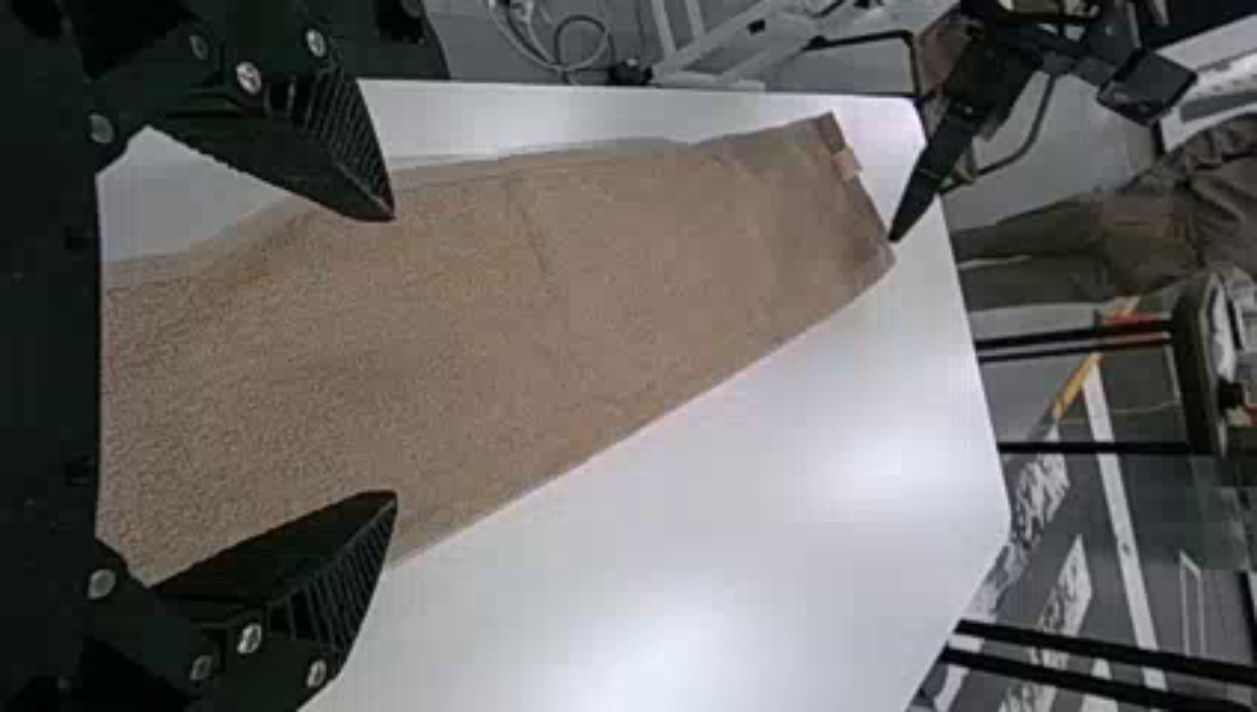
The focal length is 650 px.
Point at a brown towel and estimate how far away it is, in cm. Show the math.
Pixel: (422, 357)
Edge pixels: (438, 171), (522, 493)
Span in the image = √((522 − 438)² + (493 − 171)²) = 333 px
True span ≈ 17.4 cm
Distance from the camera = focal length × true span / span in the image = 650 × 17.4 / 333 = 34.0 cm
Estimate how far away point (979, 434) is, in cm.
83.1
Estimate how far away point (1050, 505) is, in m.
3.673
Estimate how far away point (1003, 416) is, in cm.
338.9
